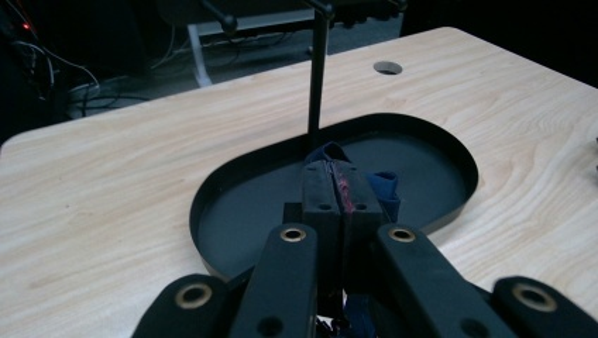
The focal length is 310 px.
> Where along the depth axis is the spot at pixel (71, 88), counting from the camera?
Roughly 1.56 m
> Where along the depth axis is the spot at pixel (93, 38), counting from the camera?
Roughly 1.42 m
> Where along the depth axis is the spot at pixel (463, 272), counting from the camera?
Roughly 0.27 m
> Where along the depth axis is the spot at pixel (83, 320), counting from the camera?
Roughly 0.23 m
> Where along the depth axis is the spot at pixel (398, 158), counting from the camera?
Roughly 0.36 m
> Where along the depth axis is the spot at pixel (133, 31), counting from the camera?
Roughly 1.29 m
